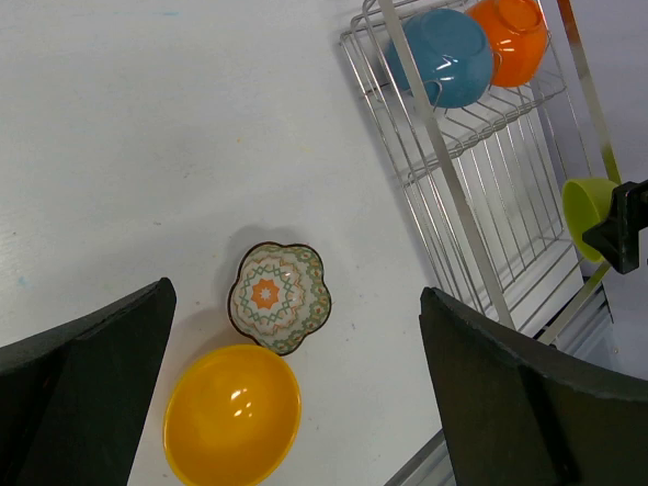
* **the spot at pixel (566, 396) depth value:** 64 mm
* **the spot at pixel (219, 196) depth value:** 381 mm
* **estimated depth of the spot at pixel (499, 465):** 86 mm
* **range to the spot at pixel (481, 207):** 579 mm
